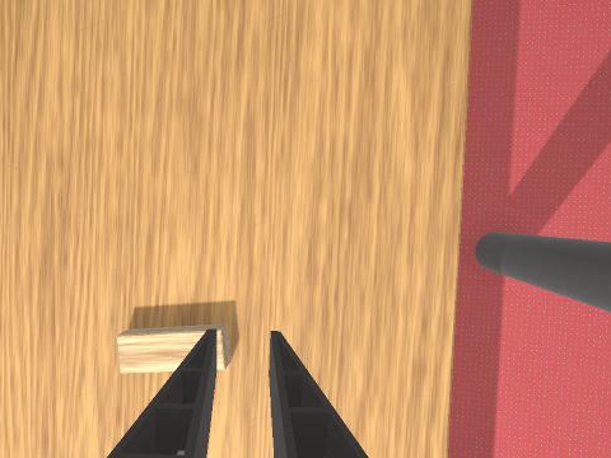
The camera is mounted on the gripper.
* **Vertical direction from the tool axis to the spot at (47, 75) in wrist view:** up
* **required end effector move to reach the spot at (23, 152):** left: 222 mm, up: 48 mm, forward: 313 mm
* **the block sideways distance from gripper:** left: 69 mm
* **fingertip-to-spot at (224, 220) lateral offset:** left: 20 mm
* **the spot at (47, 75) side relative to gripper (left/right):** left
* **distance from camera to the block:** 403 mm
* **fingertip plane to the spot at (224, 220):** 263 mm
